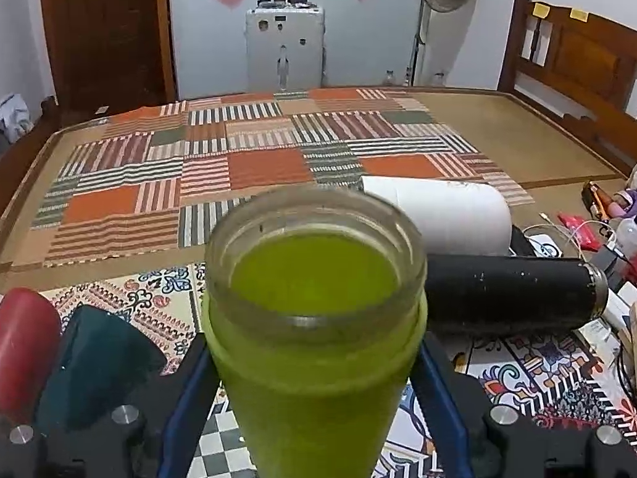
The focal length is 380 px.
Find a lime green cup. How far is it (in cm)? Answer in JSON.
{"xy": [315, 304], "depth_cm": 10.9}
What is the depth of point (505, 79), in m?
1.522
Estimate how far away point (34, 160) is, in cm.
89.4
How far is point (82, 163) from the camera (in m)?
0.890
